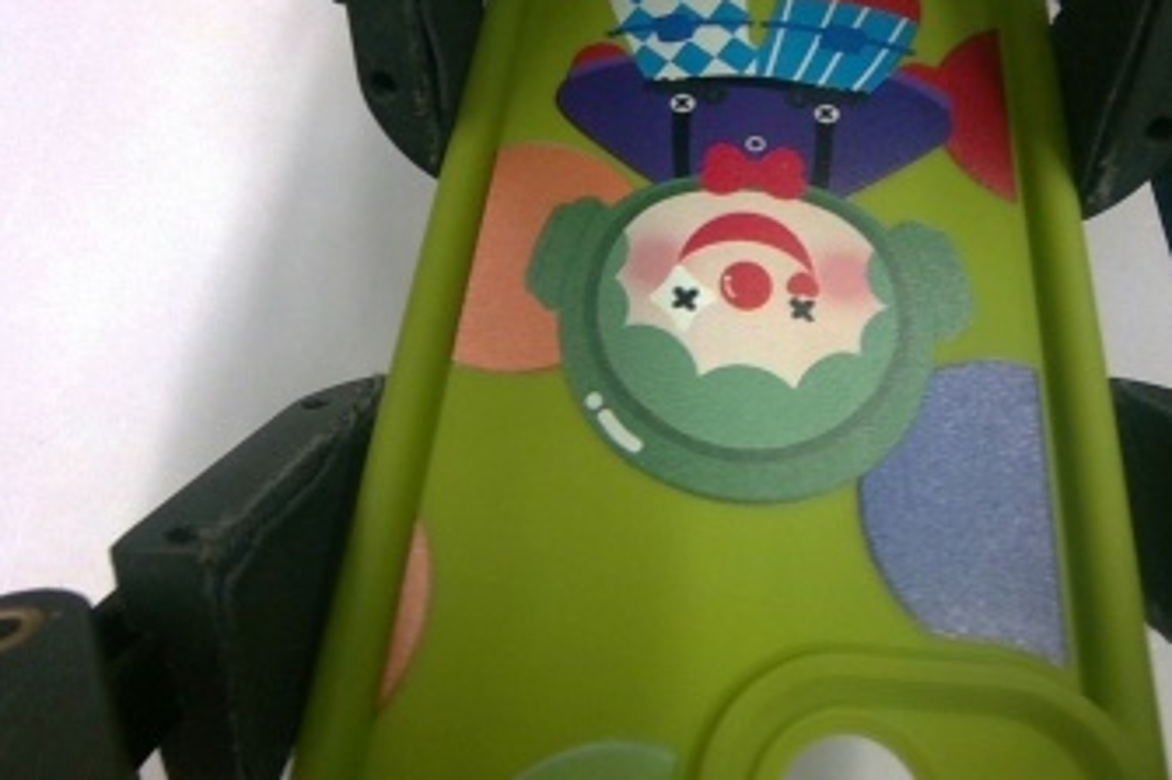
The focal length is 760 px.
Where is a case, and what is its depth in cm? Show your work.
Location: (708, 638)
Opposite edges: (397, 360), (1103, 360)
Size in the image = 1103 − 397 = 706 px
True size ≈ 7.1 cm
Depth = focal length × true size ÷ size in the image = 760 × 7.1 ÷ 706 = 7.6 cm
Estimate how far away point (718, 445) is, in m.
0.077
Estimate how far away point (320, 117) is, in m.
0.198
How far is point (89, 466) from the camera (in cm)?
16.1
